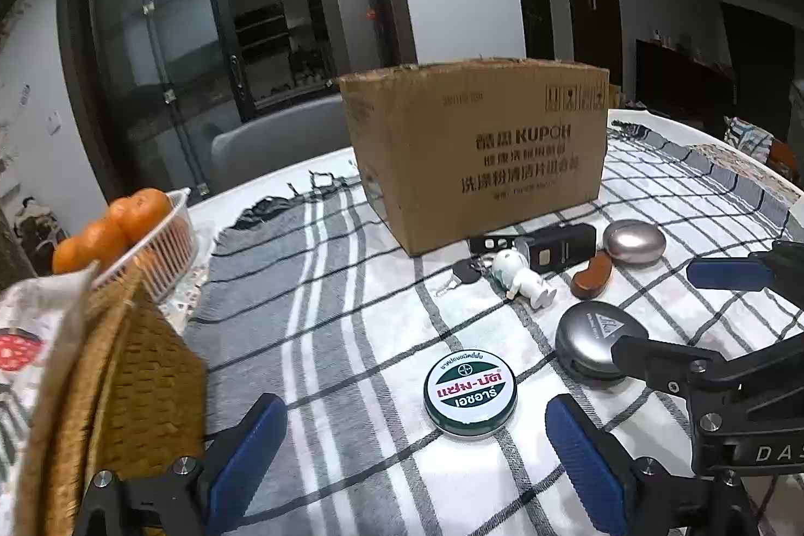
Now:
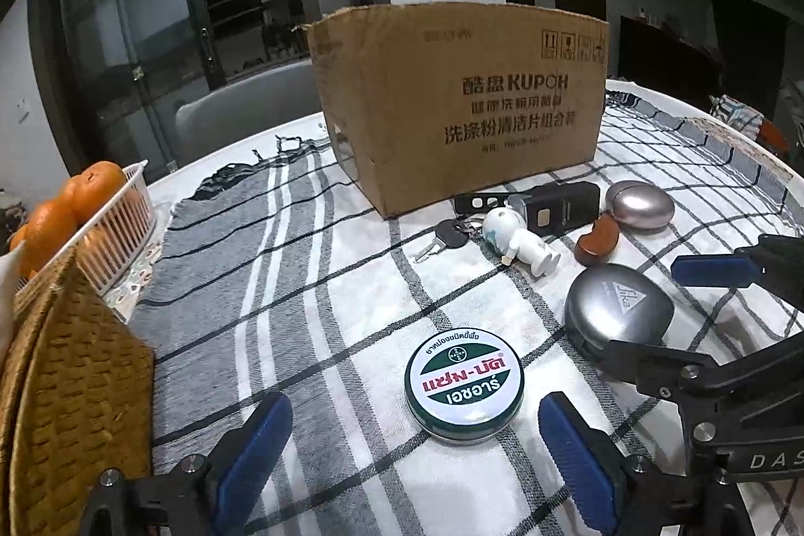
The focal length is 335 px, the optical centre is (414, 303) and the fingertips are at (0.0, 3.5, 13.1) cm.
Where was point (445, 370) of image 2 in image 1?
[454, 381]
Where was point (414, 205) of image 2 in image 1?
[435, 245]
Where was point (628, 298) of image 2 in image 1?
[608, 326]
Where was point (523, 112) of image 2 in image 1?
[530, 161]
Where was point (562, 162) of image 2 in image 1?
[567, 203]
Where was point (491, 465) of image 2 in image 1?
[489, 456]
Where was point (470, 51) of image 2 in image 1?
[482, 111]
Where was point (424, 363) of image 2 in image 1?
[438, 376]
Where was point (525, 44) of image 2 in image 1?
[531, 100]
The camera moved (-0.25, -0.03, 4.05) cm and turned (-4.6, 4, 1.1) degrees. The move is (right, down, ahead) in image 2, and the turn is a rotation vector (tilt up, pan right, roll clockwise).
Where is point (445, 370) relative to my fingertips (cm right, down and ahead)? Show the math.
Same point in image 1: (454, 381)
Lens distortion: too large to triangulate
Depth ≈ 13.0 cm
Right of the camera = (x - centre x) * depth / focal length = (445 - 414) * 13.0 / 335 = 1.2 cm
Down from the camera = (y - centre y) * depth / focal length = (370 - 303) * 13.0 / 335 = 2.6 cm
Offset = (right, down, depth) - fingertips = (1.2, 2.6, 13.0) - (0.0, 3.5, 13.1) = (1.2, -0.9, -0.1) cm
Between the fingers? yes
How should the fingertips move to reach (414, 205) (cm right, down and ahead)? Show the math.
Same point in image 1: (435, 245)
Lens distortion: too large to triangulate
Depth ≈ 23.6 cm
Right of the camera ≈ 0.0 cm
Down from the camera ≈ -7.2 cm
Offset = (right, down, depth) - fingertips = (0.0, -7.2, 23.6) - (0.0, 3.5, 13.1) = (0.0, -10.7, 10.5) cm
Between the fingers? no
